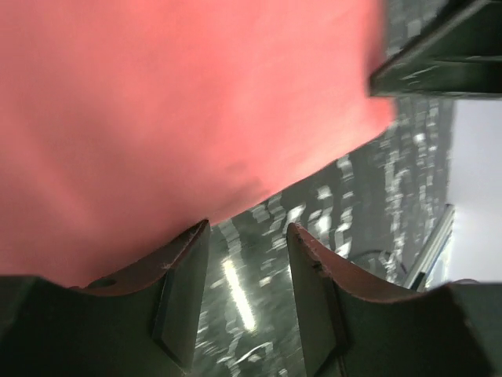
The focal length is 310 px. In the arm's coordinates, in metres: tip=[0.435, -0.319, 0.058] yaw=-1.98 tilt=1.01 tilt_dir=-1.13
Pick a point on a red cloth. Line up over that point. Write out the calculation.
Red cloth: at (155, 115)
Spot straight below the gripper: (222, 223)
Gap right in the picture ≈ -0.039 m
Gap up in the picture ≈ 0.053 m
Picture right, in the arm's axes = (cos(yaw), sin(yaw)) = (cos(-1.98), sin(-1.98)) = (-0.398, -0.917)
Picture up, in the arm's axes = (-sin(yaw), cos(yaw)) = (0.917, -0.398)
Move = gap right × picture right + gap up × picture up = -0.039 × (-0.398, -0.917) + 0.053 × (0.917, -0.398) = (0.064, 0.015) m
Target = tip + move = (0.435, -0.319) + (0.064, 0.015) = (0.499, -0.304) m
Distance to move = √(0.064² + 0.015²) = 0.066 m
Already lined up (within 0.02 m)? 0.066 ≥ 0.02, so no
